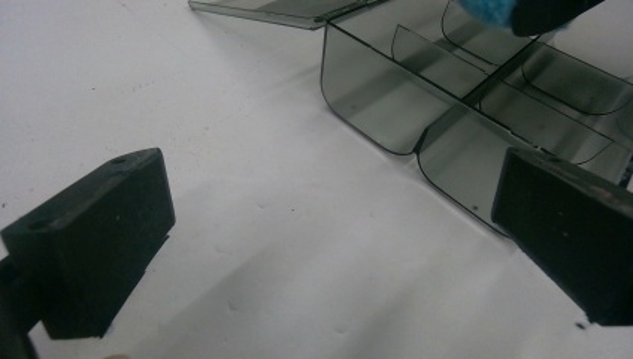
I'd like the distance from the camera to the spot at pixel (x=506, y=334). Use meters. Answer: 0.112 m or so.
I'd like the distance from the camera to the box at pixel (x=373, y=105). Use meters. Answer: 0.150 m or so.
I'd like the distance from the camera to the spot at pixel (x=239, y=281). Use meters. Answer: 0.113 m or so.
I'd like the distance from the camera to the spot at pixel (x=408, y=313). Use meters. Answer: 0.112 m or so.
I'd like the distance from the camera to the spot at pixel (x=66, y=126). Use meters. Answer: 0.146 m or so.
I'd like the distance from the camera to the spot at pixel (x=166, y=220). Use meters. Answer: 0.073 m or so.
